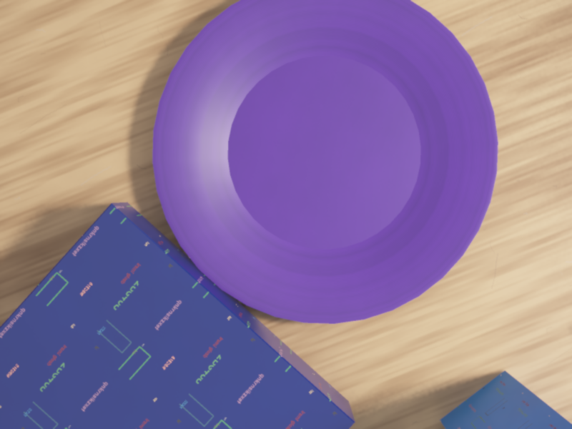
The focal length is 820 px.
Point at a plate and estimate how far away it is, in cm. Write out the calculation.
Pixel: (325, 155)
Edges: (152, 161), (497, 161)
Apparent size = 497 - 152 = 345 px
Real size ≈ 23.4 cm
Depth = focal length * real size / apparent size = 820 * 23.4 / 345 = 55.6 cm
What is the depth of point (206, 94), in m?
0.57
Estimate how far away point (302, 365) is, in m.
0.56
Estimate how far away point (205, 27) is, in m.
0.56
